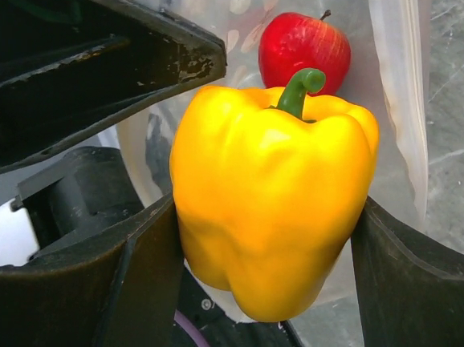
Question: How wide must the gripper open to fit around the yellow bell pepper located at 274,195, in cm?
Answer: 6.4

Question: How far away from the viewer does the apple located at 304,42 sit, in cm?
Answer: 26.6

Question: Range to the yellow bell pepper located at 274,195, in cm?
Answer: 9.9

